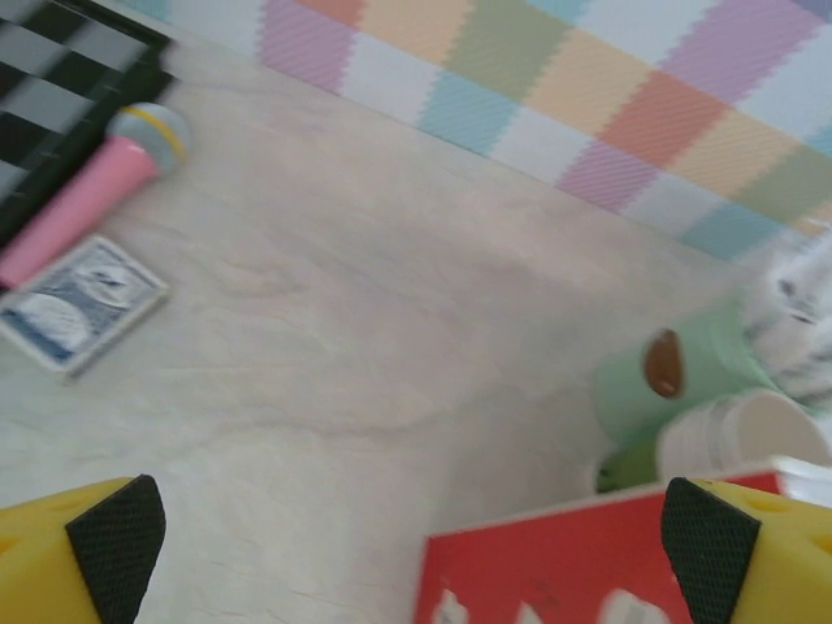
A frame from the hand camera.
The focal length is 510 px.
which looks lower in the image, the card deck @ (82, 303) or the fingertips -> In the image, the fingertips appear lower than the card deck @ (82, 303).
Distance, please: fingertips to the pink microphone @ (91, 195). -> I'd put it at 0.372 metres.
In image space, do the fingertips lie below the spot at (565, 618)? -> No.
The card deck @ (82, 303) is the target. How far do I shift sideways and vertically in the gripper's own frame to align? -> Go 0.219 metres left and 0.070 metres down.
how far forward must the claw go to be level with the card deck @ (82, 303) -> Approx. 0.241 metres.
